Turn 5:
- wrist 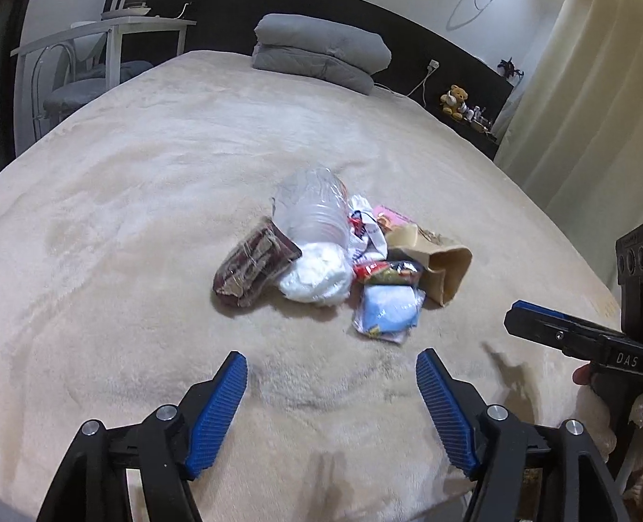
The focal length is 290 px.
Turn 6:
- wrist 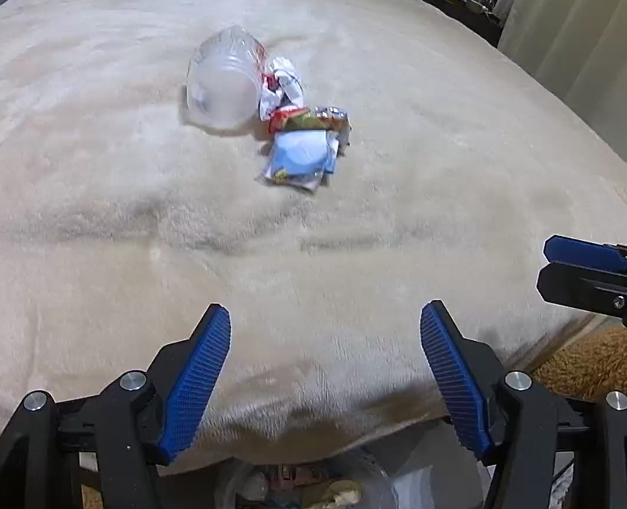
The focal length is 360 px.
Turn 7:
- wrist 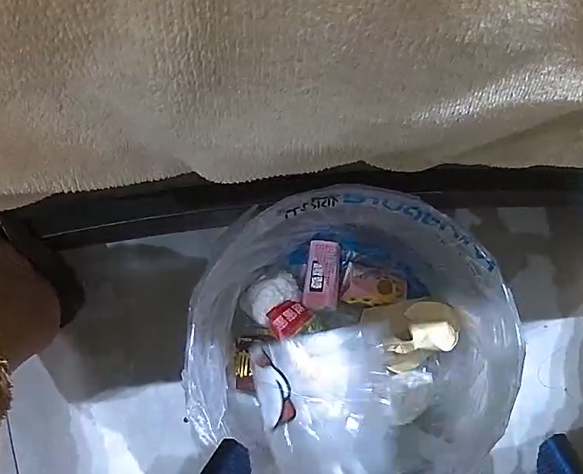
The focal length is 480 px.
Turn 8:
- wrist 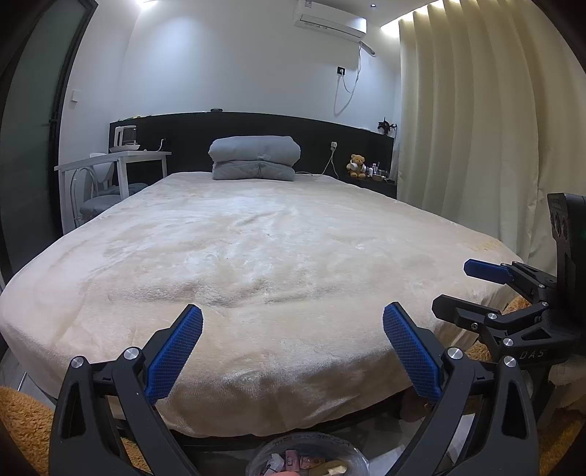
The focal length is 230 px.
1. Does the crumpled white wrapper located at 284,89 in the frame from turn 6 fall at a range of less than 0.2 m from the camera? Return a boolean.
False
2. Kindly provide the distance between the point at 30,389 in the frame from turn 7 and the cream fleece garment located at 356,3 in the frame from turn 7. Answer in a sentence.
The estimated distance from the cream fleece garment located at 356,3 in the frame from turn 7 to the point at 30,389 in the frame from turn 7 is 0.503 m.
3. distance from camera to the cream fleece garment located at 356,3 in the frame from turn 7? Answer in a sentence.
The distance from the camera to the cream fleece garment located at 356,3 in the frame from turn 7 comes out to 0.095 m.
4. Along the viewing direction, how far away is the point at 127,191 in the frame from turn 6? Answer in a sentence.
Along the camera's viewing axis, the point at 127,191 in the frame from turn 6 is 0.205 m out.
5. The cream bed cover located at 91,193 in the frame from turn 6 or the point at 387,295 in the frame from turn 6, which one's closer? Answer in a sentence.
Between the point at 387,295 in the frame from turn 6 and the cream bed cover located at 91,193 in the frame from turn 6, the one closer to the camera is the cream bed cover located at 91,193 in the frame from turn 6.
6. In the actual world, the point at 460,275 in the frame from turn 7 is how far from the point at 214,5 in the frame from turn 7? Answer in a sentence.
Measured in 3D, the distance from the point at 460,275 in the frame from turn 7 to the point at 214,5 in the frame from turn 7 is 0.322 m.
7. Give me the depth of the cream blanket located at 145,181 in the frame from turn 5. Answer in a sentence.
The cream blanket located at 145,181 in the frame from turn 5 has a depth from the camera of 0.267 m.
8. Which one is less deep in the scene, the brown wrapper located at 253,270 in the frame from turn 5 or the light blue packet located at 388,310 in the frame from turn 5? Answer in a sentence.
Out of the brown wrapper located at 253,270 in the frame from turn 5 and the light blue packet located at 388,310 in the frame from turn 5, closest to the camera is the brown wrapper.
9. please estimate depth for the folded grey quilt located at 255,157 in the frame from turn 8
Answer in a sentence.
Relative to the camera, the folded grey quilt located at 255,157 in the frame from turn 8 sits at a depth of 1.559 m.
